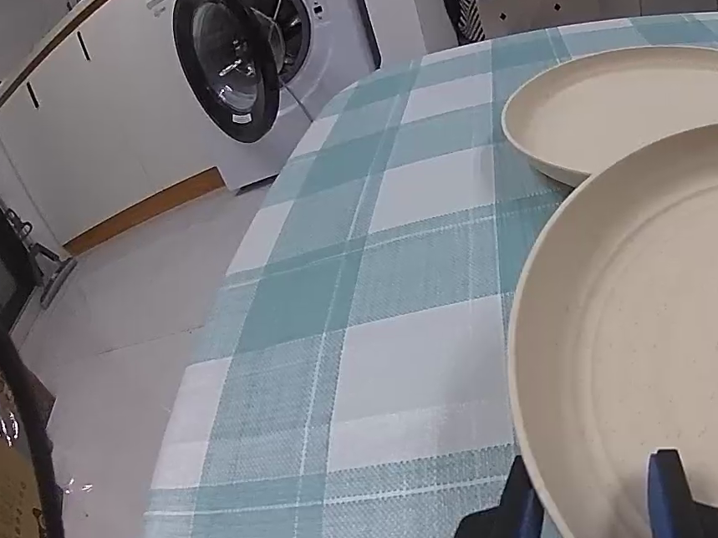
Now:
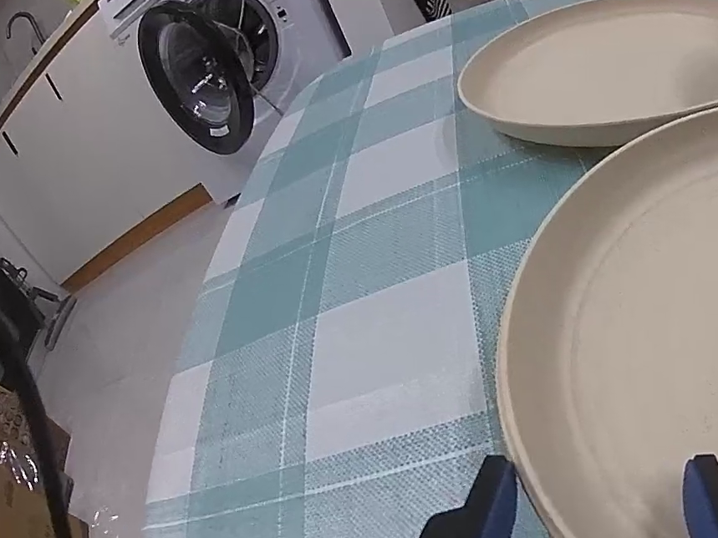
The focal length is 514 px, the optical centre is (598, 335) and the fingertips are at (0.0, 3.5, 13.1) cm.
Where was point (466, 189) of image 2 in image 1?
[502, 224]
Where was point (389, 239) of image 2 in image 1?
[422, 262]
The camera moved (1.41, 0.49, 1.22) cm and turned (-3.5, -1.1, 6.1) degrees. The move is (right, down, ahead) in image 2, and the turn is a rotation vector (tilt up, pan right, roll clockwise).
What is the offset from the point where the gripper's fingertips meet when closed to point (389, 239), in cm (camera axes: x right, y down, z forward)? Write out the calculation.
Same point in image 1: (422, 262)
Lens distortion: too large to triangulate
Estimated depth ≈ 23.5 cm
Right of the camera ≈ -10.3 cm
Down from the camera ≈ -4.7 cm
From the fingertips = (right, down, depth) − fingertips = (-10.3, -4.7, 23.5) − (0.0, 3.5, 13.1) = (-10.3, -8.2, 10.4) cm
Between the fingers? no
